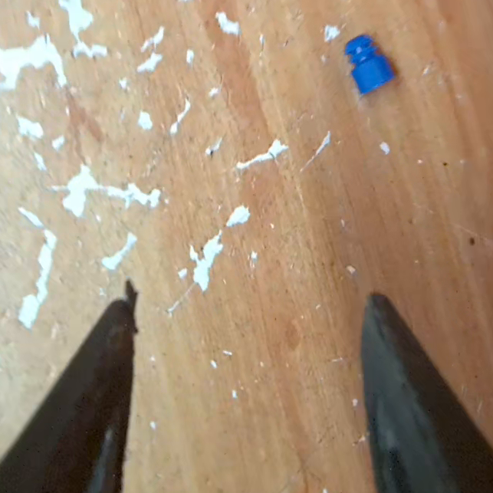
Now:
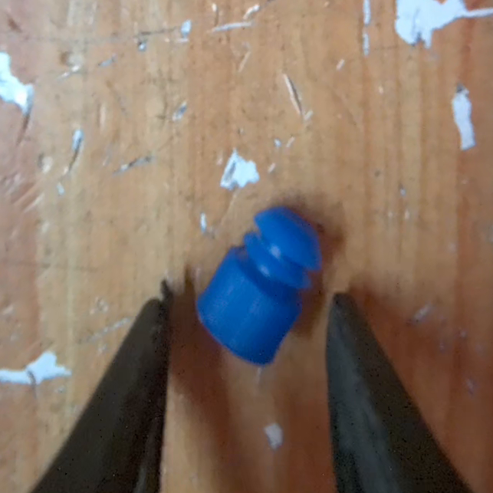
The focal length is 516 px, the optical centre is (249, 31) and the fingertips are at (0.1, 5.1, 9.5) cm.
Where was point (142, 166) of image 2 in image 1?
[291, 42]
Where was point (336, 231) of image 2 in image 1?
[379, 45]
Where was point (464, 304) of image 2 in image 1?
[441, 59]
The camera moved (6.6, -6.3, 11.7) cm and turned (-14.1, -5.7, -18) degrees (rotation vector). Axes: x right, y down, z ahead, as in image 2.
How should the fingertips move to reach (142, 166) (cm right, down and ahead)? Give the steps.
Same point in image 1: (291, 42)
Lens distortion: small
Corrected for the turn = (291, 42) rotated by (14.1, 5.7, 18) degrees = (359, -64)
Parallax in y = -64 - 166 = -230 px
Pixels from centre = -64 - 31 = -95 px
Depth = (focal length · move down - pixels from centre · move ahead) / parallax = (516 · (-6.3) - (-95) · 11.7) / (-230) = (-3250.8 - (-1111.5)) / (-230) = -2139.3 / (-230) = 9.3 cm
Right of the camera = (x - centre x) · depth / focal length = (142 - 249) · 9.3 / 516 = -1.9 cm
Down from the camera = (y - centre y) · depth / focal length = (166 - 31) · 9.3 / 516 = 2.4 cm
Offset = (right, down, depth) - fingertips = (-1.9, 2.4, 9.3) - (0.1, 5.1, 9.5) = (-2.0, -2.7, -0.2) cm
Would closing now pinch that exact spot? no
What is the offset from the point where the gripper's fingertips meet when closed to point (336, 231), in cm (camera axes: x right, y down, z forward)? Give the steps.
Same point in image 1: (379, 45)
Lens distortion: small
Corrected for the turn = (379, 45) rotated by (14.1, 5.7, 18) degrees = (446, -33)
Parallax in y = -33 - 231 = -264 px
Pixels from centre = -33 - 31 = -64 px
Depth = (focal length · move down - pixels from centre · move ahead) / parallax = (516 · (-6.3) - (-64) · 11.7) / (-264) = (-3250.8 - (-748.8)) / (-264) = -2502 / (-264) = 9.5 cm
Right of the camera ≈ 1.6 cm
Down from the camera ≈ 3.4 cm
Offset = (right, down, depth) - fingertips = (1.6, 3.4, 9.5) - (0.1, 5.1, 9.5) = (1.5, -1.7, 0.0) cm
Would closing now pinch that exact spot? maybe
